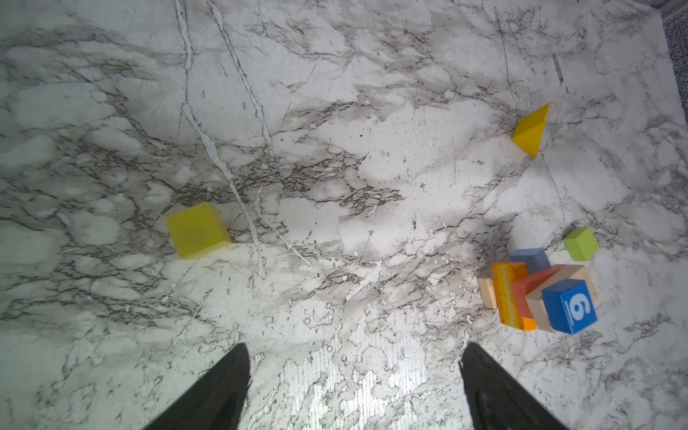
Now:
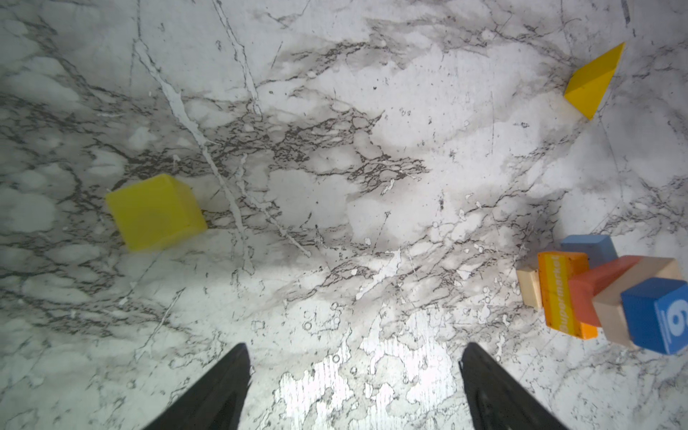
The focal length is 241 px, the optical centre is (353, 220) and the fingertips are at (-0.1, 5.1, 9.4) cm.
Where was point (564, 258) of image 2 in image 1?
[509, 266]
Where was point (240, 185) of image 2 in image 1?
[257, 210]
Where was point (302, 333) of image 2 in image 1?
[302, 327]
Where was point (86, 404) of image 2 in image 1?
[133, 380]
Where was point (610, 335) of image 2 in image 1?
[539, 324]
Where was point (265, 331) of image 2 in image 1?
[273, 325]
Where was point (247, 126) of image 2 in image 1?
[263, 165]
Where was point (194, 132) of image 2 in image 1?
[223, 169]
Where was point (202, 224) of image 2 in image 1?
[228, 239]
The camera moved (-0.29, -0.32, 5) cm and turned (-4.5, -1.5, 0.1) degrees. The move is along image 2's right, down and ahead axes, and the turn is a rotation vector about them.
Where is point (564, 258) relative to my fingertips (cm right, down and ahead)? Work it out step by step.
Match in image 1: (509, 266)
Lens distortion: small
With the camera's turn undone = (509, 266) rotated by (4.5, 1.5, -0.1) degrees = (516, 247)
Disparity in x = 516 - 564 = -48 px
Pixels from centre = 516 - 353 = 163 px
Depth = (focal length × move right - pixels from centre × move ahead) / disparity = (241 × (-0.29) - 163 × 5) / (-48) = (-69.89 - 815) / (-48) = -884.89 / (-48) = 18.4 cm
Right of the camera ≈ 16.1 cm
Down from the camera ≈ 2.7 cm
Offset = (right, down, depth) - fingertips = (16.1, 2.7, 18.4) - (-0.1, 5.1, 9.4) = (16.2, -2.4, 9.0) cm
Would closing now pinch that exact spot? no
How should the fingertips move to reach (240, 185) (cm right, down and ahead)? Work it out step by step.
Match in image 1: (257, 210)
Lens distortion: small
With the camera's turn undone = (257, 210) rotated by (4.5, 1.5, -0.1) degrees = (264, 191)
Disparity in x = 264 - 240 = 24 px
Pixels from centre = 264 - 353 = -89 px
Depth = (focal length × move right - pixels from centre × move ahead) / disparity = (241 × (-0.29) - (-89) × 5) / 24 = (-69.89 - (-445)) / 24 = 375.11 / 24 = 15.6 cm
Right of the camera ≈ -7.3 cm
Down from the camera ≈ -2.1 cm
Offset = (right, down, depth) - fingertips = (-7.3, -2.1, 15.6) - (-0.1, 5.1, 9.4) = (-7.2, -7.2, 6.2) cm
Would closing now pinch that exact spot? no
